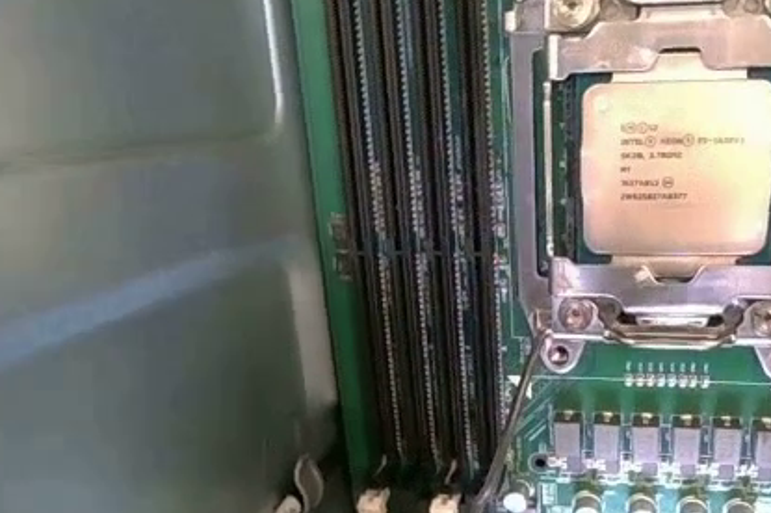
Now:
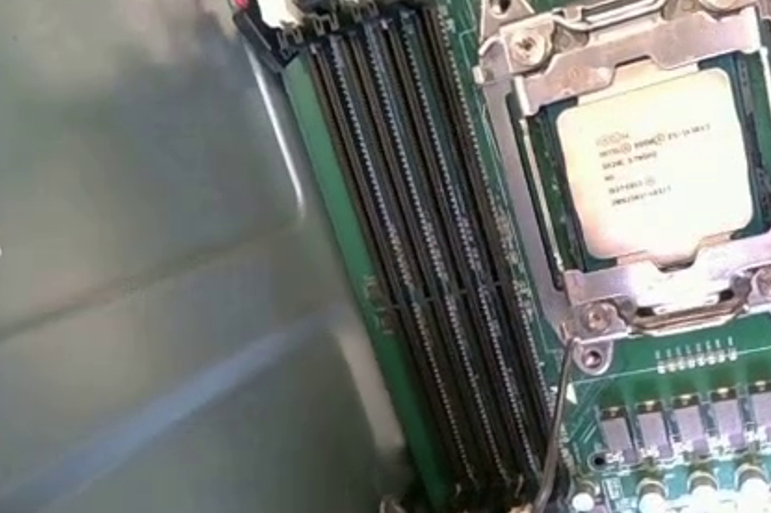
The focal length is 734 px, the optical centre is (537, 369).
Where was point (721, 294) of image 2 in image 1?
[711, 318]
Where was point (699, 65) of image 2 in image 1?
[748, 73]
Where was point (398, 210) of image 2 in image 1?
[387, 148]
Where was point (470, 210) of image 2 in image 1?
[467, 168]
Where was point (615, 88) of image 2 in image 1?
[655, 74]
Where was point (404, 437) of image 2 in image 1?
[336, 395]
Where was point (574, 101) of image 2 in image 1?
[608, 77]
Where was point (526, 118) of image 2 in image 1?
[551, 82]
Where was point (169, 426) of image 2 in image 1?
[77, 335]
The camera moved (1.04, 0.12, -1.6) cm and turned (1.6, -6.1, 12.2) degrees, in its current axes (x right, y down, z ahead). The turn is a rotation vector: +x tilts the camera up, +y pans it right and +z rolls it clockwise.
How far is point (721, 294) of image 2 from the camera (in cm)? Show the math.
In image 1: (711, 318)
Lens distortion: small
Corrected for the turn = (711, 318) rotated by (-1.6, 6.1, -12.2) degrees = (782, 292)
Disparity in x = 782 − 721 = 61 px
Pixels from centre = 782 − 537 = 245 px
Depth = (focal length × move right − pixels from centre × move ahead) / disparity = (734 × 1.04 − 245 × (-1.6)) / 61 = (763.36 − (-392)) / 61 = 1155.36 / 61 = 18.9 cm
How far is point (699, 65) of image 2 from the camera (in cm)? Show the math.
In image 1: (748, 73)
Lens distortion: small
Corrected for the turn = (748, 73) rotated by (-1.6, 6.1, -12.2) degrees = (764, 41)
Disparity in x = 764 − 699 = 65 px
Pixels from centre = 764 − 537 = 227 px
Depth = (focal length × move right − pixels from centre × move ahead) / disparity = (734 × 1.04 − 227 × (-1.6)) / 65 = (763.36 − (-363.2)) / 65 = 1126.56 / 65 = 17.3 cm
